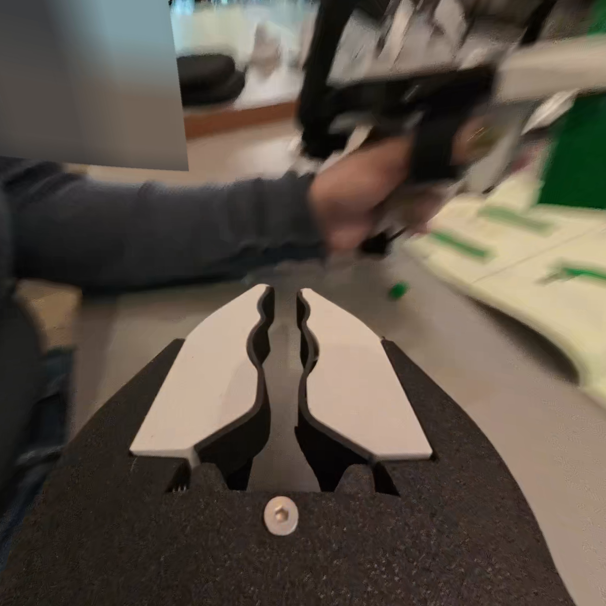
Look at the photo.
> Is the spot at pixel (489, 502) further away from the camera than the spot at pixel (15, 212)? True or false?
False
> What's the depth to the spot at pixel (296, 53)? Give it in centimetres. Round it. Number only.
62
> i need the depth for the spot at pixel (411, 181)
Give it in centimetres. Round it. Number only.
17
> Who's farther from the camera here, the spot at pixel (462, 226) or the spot at pixel (155, 429)?
spot at pixel (462, 226)
> Measure the spot at pixel (119, 416) to the spot at pixel (462, 226), straight line. Give it in centimetres. Round it. Number only.
32
> How much distance lies between the spot at pixel (15, 212) and the spot at pixel (296, 53), point to point? Give it in centimetres. Round it. Number only.
64
> Has the spot at pixel (119, 416) got more than 4 cm of space between it and the camera? True or false?
True
